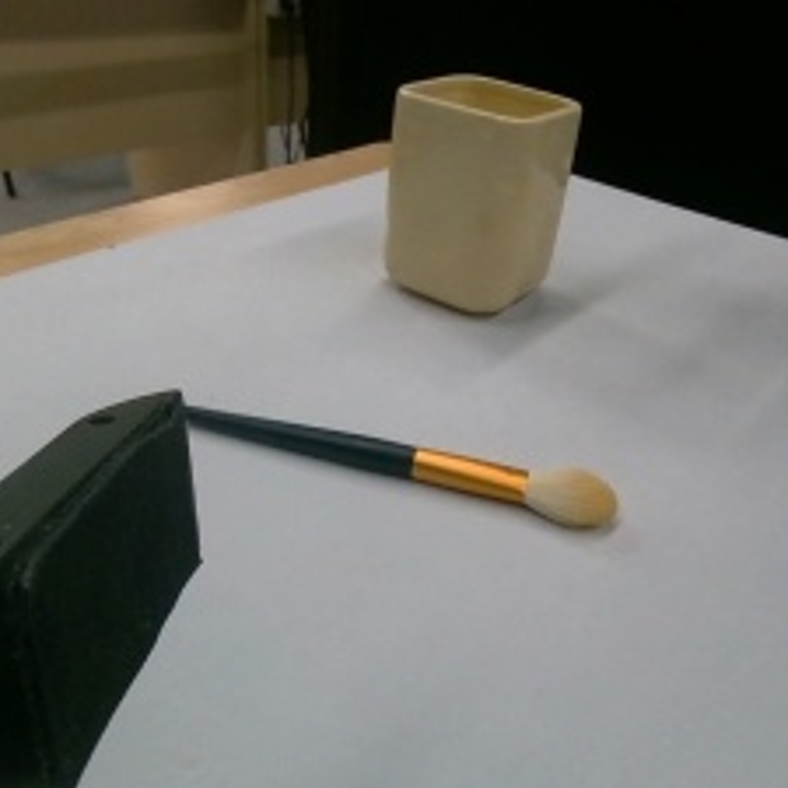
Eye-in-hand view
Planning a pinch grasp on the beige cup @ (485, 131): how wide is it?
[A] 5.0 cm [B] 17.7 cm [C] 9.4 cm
[C] 9.4 cm
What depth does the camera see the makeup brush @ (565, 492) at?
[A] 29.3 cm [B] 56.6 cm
[A] 29.3 cm
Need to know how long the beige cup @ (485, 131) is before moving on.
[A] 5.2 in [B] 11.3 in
[A] 5.2 in
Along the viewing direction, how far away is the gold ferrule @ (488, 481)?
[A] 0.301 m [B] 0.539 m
[A] 0.301 m
